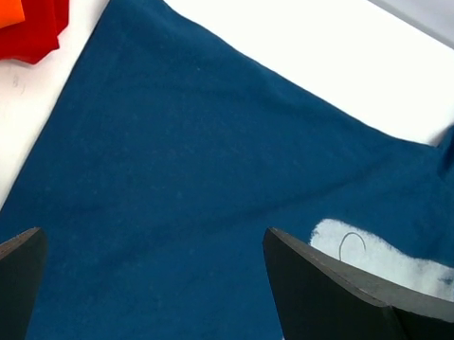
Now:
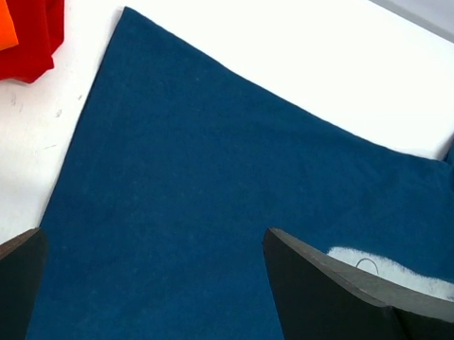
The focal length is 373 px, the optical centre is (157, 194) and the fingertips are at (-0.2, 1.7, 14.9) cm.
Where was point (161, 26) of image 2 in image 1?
out of view
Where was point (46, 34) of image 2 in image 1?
[53, 14]
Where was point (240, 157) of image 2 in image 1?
[234, 122]
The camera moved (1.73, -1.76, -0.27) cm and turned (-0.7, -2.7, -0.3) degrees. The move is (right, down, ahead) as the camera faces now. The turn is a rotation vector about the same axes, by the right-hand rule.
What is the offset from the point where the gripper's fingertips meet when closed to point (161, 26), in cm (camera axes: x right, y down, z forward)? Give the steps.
Match in image 1: out of view, so can't triangulate
Estimated depth ~ 33.9 cm
Right of the camera = (x - centre x) * depth / focal length = (161 - 157) * 33.9 / 373 = 0.4 cm
Down from the camera = (y - centre y) * depth / focal length = (26 - 194) * 33.9 / 373 = -15.3 cm
Offset = (right, down, depth) - fingertips = (0.4, -15.3, 33.9) - (-0.2, 1.7, 14.9) = (0.6, -17.0, 19.0) cm
Between the fingers? no
